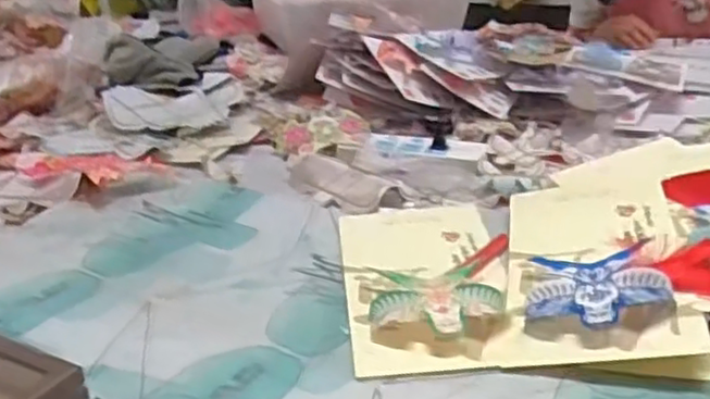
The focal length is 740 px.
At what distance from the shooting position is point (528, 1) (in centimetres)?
274.2

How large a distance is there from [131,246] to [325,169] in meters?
0.295

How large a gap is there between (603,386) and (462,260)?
0.780ft

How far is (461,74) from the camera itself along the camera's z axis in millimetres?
1157

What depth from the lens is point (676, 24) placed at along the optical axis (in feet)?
5.783

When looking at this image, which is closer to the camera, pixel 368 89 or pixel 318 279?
pixel 318 279

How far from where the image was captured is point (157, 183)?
1074 millimetres

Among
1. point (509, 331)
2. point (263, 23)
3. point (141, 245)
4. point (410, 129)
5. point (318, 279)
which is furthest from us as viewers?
point (263, 23)

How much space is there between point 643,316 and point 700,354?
0.067 m

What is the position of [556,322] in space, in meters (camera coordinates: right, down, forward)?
(0.185, 0.113, 0.676)

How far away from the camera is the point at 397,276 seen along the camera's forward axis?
2.517 feet

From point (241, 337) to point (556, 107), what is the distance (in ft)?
2.341

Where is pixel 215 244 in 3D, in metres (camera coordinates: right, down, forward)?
(-0.170, 0.055, 0.915)

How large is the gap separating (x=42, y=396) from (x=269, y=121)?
0.741 meters

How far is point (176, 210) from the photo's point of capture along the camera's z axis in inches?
39.71

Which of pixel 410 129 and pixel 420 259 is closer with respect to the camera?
pixel 420 259

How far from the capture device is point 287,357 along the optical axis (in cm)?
68.1

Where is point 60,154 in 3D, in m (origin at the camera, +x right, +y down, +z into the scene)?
(-0.442, -0.067, 1.126)

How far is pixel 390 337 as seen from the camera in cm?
69.0

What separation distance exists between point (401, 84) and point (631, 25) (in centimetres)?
83.1

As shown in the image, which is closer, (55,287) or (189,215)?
(55,287)

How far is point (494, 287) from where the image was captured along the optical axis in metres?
0.751

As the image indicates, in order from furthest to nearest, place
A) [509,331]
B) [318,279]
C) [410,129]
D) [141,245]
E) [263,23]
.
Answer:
[263,23] > [410,129] > [141,245] > [318,279] > [509,331]
